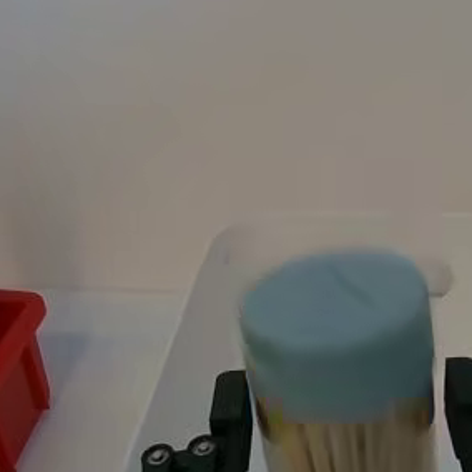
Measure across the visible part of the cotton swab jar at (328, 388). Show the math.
Physical size ~ 3.8 cm
Edge pixels: (255, 395), (431, 380)
Size in pixels = sqrt((431 - 255)**2 + (395 - 380)**2) = 177 px
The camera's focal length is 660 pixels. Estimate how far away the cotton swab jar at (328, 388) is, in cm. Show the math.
Depth = focal length * physical size / size in pixels = 660 * 3.8 / 177 = 14.2 cm
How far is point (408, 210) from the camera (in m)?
0.455
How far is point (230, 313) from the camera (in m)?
0.370
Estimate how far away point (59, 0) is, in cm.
39.7
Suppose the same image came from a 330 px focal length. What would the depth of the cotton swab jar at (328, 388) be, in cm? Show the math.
Depth = focal length * physical size / size in pixels = 330 * 3.8 / 177 = 7.1 cm
